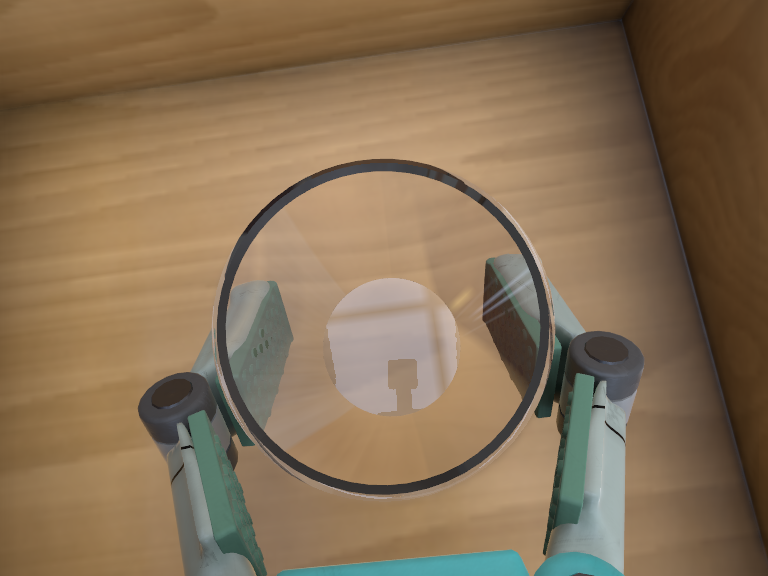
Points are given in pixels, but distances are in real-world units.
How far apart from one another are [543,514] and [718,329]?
108 millimetres

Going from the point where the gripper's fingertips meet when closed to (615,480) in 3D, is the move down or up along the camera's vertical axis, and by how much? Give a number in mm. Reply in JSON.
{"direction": "down", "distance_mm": 26}

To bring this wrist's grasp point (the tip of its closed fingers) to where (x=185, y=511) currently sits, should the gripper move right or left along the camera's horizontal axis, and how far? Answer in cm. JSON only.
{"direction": "left", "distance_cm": 3.7}

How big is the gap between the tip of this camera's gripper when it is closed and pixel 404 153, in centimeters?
11.5

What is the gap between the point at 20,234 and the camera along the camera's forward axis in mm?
223

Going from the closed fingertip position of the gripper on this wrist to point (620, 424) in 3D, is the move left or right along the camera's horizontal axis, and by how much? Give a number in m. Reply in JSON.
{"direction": "right", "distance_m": 0.047}

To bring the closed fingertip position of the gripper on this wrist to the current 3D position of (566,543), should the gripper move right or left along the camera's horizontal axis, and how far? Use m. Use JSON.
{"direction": "right", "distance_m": 0.029}

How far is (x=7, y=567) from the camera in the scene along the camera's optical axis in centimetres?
19.4

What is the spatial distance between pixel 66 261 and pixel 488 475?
8.74 inches

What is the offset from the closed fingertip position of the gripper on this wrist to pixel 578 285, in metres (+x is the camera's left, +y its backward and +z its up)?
(-0.089, -0.070, 0.009)

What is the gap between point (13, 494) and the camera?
0.20 metres

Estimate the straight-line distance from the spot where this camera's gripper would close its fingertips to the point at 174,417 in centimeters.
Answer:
6.4

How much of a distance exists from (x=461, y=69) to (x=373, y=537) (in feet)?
0.74

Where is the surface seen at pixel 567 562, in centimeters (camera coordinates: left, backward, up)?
(-2.6, -6.3, -3.8)

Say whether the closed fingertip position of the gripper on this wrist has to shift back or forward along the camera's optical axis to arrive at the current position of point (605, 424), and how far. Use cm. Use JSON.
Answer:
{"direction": "back", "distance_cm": 4.9}

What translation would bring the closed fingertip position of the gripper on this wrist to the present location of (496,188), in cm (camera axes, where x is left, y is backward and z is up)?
(-5.4, -8.1, 5.6)

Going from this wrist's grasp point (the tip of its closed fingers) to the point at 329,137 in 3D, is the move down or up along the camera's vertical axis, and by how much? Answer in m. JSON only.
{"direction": "up", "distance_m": 0.084}

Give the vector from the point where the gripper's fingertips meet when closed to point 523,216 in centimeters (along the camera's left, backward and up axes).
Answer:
(-6.6, -7.8, 4.2)

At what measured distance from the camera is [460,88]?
8.98 inches

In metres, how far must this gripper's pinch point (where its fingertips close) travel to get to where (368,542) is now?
0.11
